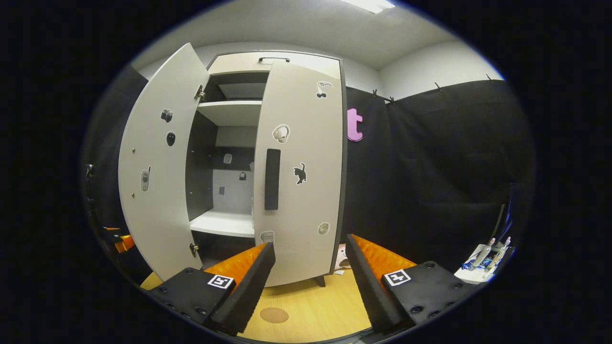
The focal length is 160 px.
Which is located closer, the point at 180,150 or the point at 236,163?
the point at 180,150

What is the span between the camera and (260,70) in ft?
1.294

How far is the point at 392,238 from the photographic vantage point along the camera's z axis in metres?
1.085

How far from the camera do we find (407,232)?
969 mm

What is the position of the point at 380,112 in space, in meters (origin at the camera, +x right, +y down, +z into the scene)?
(0.634, -0.612, 1.095)

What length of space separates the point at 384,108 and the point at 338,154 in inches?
43.03

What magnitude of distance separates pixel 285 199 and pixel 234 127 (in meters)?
0.524

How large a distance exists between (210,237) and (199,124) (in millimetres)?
541

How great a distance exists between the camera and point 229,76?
1.313 feet

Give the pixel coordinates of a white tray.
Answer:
(479, 274)

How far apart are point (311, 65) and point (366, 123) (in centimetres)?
77.1

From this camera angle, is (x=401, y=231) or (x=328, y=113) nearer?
(x=328, y=113)

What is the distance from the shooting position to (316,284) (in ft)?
1.668

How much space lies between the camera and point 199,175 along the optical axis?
479 millimetres

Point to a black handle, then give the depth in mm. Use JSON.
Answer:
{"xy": [272, 179], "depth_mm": 344}

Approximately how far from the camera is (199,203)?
0.465 meters

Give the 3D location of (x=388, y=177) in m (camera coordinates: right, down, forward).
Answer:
(0.671, 0.020, 1.113)

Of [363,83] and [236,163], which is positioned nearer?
[236,163]

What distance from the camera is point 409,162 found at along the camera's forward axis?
3.331 ft

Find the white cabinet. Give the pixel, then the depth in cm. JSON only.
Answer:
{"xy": [277, 62], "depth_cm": 37.5}
